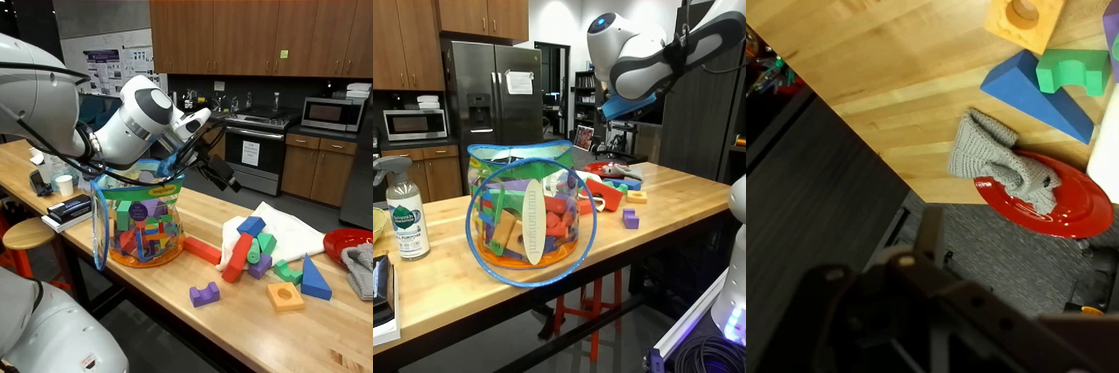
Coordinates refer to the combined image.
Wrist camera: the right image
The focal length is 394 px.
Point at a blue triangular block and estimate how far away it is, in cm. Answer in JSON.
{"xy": [1036, 102], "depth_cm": 51.0}
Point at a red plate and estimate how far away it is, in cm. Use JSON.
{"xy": [1087, 207], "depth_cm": 72.2}
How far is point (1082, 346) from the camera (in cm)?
8.6
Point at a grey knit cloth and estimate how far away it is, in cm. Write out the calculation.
Position in the image: (980, 147)
Endpoints: (955, 138), (1059, 185)
Size in the image = √((1059 - 955)² + (185 - 138)²) = 114 px
True size ≈ 19.4 cm
Distance from the camera = focal length · true size / size in the image = 394 · 19.4 / 114 = 67.0 cm
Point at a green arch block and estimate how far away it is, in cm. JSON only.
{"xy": [1090, 67], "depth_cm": 44.2}
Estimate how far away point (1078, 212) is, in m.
0.746
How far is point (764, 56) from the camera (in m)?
1.092
